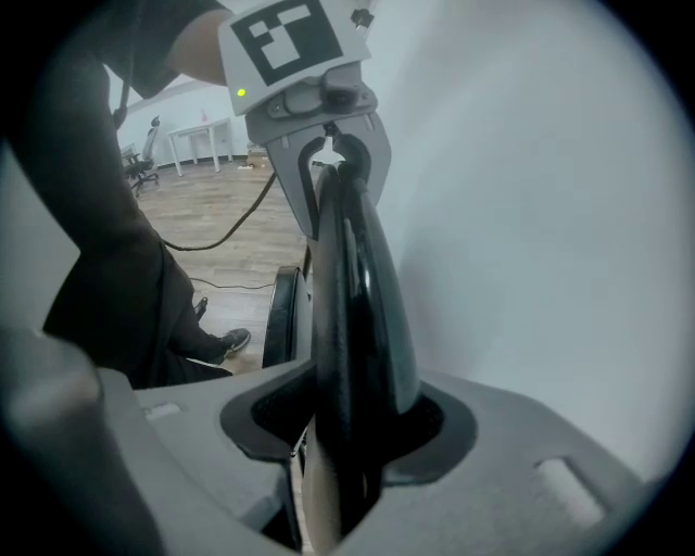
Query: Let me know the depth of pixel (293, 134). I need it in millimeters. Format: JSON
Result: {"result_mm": 96}
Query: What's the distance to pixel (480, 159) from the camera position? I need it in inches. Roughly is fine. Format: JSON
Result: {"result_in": 5}
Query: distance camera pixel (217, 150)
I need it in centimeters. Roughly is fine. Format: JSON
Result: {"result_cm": 263}
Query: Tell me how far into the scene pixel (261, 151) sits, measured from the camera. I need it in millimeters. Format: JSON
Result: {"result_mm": 2642}
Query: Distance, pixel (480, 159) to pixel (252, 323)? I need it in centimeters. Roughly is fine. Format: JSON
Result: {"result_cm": 121}
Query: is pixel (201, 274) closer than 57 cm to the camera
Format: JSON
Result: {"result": false}
